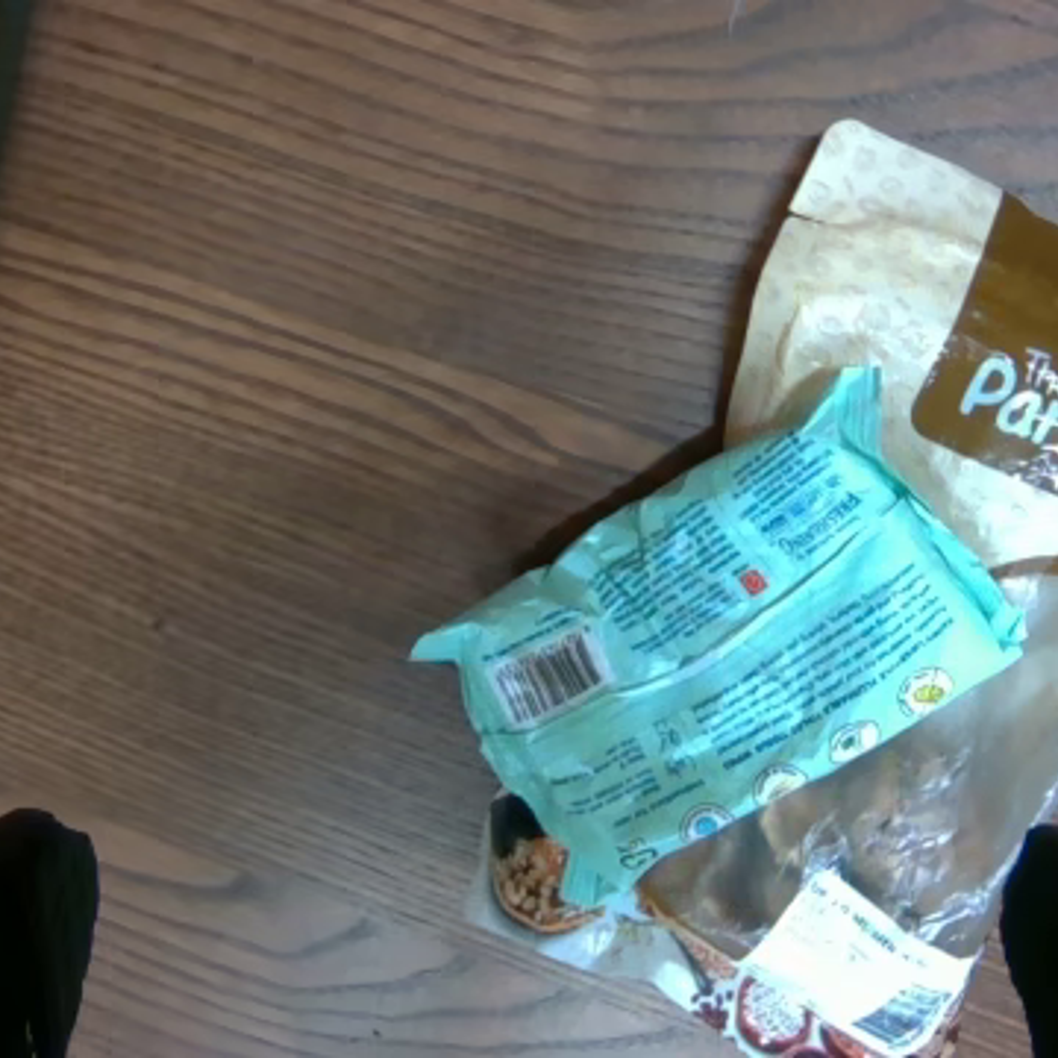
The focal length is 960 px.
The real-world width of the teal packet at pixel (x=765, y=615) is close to 7.4 centimeters.
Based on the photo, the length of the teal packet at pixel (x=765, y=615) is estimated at 11.4 centimeters.
